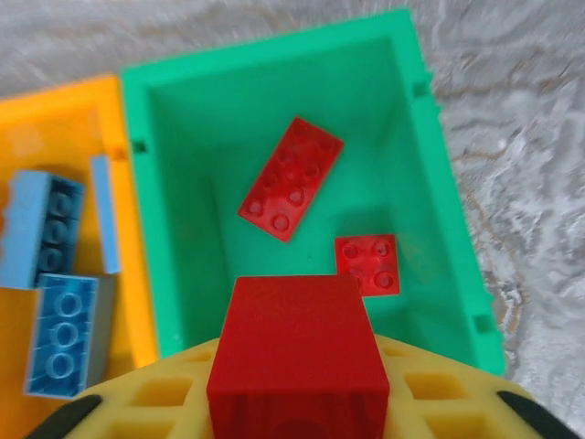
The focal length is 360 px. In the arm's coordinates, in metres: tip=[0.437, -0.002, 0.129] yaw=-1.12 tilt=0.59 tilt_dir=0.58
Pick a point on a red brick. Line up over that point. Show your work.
Red brick: at (298, 352)
Spot straight below the gripper: (297, 355)
Offset right in the picture ~ 0.003 m
Offset up in the picture ~ 0.006 m
Picture right, in the arm's axes = (cos(yaw), sin(yaw)) = (cos(-1.12), sin(-1.12)) = (0.436, -0.900)
Picture up, in the arm's axes = (-sin(yaw), cos(yaw)) = (0.900, 0.436)
Move = offset right * picture right + offset up * picture up = 0.003 * (0.436, -0.900) + 0.006 * (0.900, 0.436) = (0.007, 0.000) m
Target = tip + move = (0.437, -0.002) + (0.007, 0.000) = (0.444, -0.002) m
Length of the move = sqrt(0.007**2 + 0.000**2) = 0.007 m
Lined up before the move (within 0.02 m)? 0.007 < 0.02, so yes
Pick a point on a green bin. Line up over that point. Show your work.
Green bin: at (429, 182)
Spot straight below the gripper: (297, 355)
Offset right in the picture ~ 0.047 m
Offset up in the picture ~ 0.053 m
Picture right, in the arm's axes = (cos(yaw), sin(yaw)) = (cos(-1.12), sin(-1.12)) = (0.436, -0.900)
Picture up, in the arm's axes = (-sin(yaw), cos(yaw)) = (0.900, 0.436)
Move = offset right * picture right + offset up * picture up = 0.047 * (0.436, -0.900) + 0.053 * (0.900, 0.436) = (0.068, -0.019) m
Target = tip + move = (0.437, -0.002) + (0.068, -0.019) = (0.505, -0.021) m
Length of the move = sqrt(0.068**2 + (-0.019)**2) = 0.071 m
Lined up before the move (within 0.02 m)? 0.071 >= 0.02, so no
